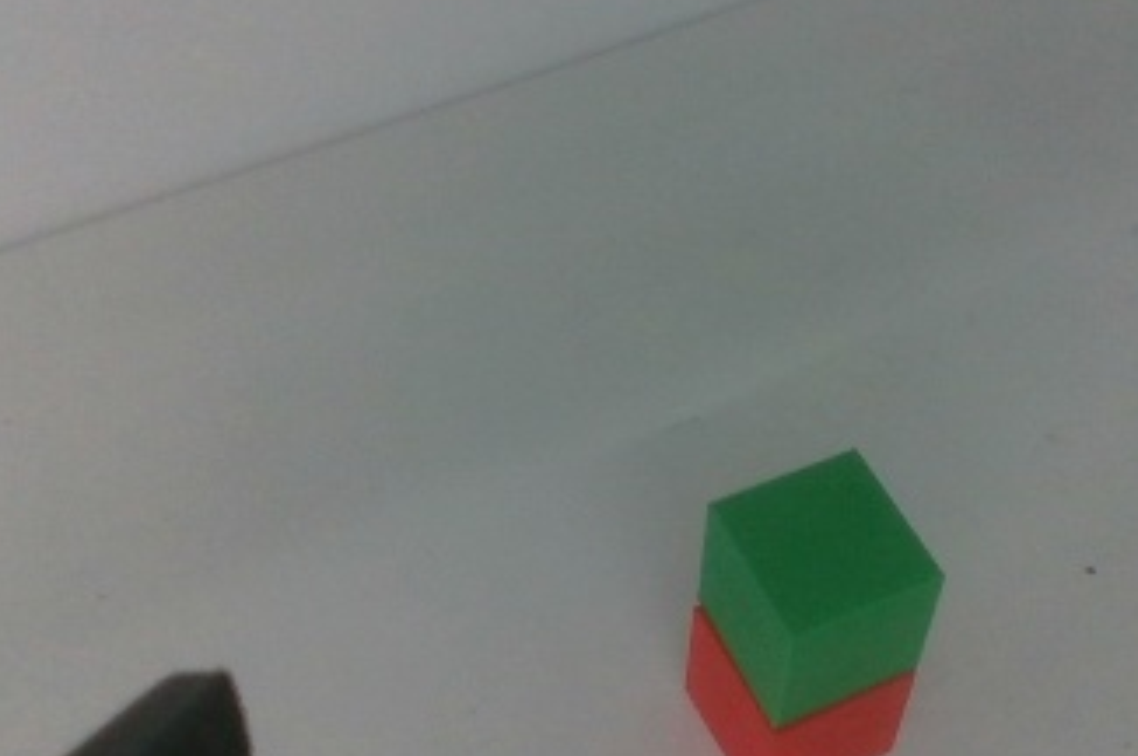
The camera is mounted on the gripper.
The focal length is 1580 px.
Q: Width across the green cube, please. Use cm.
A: 6.6
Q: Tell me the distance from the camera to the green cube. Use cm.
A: 44.1
